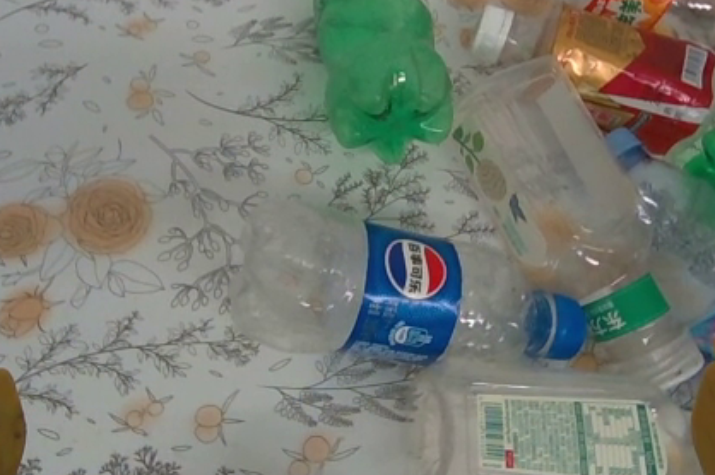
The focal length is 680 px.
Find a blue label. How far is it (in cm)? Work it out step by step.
Pixel: (409, 310)
Edge pixels: (396, 358), (418, 236)
Size in pixels = √((418 - 396)² + (358 - 236)²) = 124 px
Real size ≈ 5.1 cm
Depth = focal length × real size / size in pixels = 680 × 5.1 / 124 = 28.0 cm
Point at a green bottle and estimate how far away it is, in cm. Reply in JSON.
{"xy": [390, 93], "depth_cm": 31.0}
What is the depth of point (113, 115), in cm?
34.5
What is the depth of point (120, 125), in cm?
34.3
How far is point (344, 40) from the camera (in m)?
0.338
